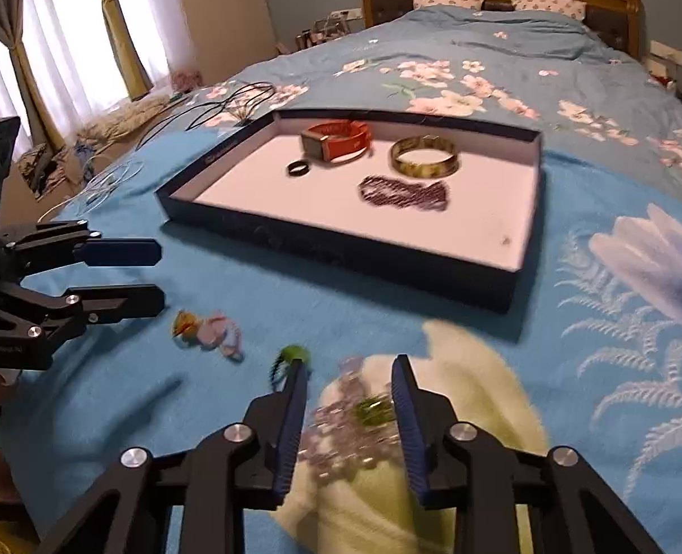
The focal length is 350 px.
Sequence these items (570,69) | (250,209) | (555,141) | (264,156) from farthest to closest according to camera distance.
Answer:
(570,69)
(555,141)
(264,156)
(250,209)

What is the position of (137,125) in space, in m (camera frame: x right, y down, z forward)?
(-1.319, -0.987, 1.799)

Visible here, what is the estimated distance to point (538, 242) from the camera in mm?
198

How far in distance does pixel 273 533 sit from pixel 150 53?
2949 millimetres

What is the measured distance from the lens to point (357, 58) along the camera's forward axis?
2.903ft

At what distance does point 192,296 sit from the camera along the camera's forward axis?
8.63 inches

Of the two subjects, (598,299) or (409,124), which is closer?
(598,299)

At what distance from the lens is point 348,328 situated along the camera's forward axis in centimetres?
17.9

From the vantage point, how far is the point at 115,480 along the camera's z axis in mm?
53

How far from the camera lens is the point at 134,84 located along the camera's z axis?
1.91 meters

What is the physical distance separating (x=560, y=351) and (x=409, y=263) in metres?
0.09

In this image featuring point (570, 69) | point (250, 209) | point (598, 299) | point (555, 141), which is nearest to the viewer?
point (598, 299)

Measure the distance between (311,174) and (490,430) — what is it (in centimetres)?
25.1

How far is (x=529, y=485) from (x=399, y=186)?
0.23 m

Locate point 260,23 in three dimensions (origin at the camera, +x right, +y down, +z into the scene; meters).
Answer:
(-0.679, -2.122, 2.264)

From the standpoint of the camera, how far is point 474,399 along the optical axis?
0.455 ft

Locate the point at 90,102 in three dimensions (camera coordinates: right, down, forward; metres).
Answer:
(-1.775, -1.245, 1.742)

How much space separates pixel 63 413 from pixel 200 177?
0.25 metres

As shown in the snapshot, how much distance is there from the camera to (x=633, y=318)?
14.3cm

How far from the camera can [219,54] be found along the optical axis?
2.13 metres

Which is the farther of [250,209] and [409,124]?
[409,124]

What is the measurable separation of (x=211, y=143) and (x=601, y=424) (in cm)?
47.7

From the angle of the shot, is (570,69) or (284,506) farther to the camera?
(570,69)
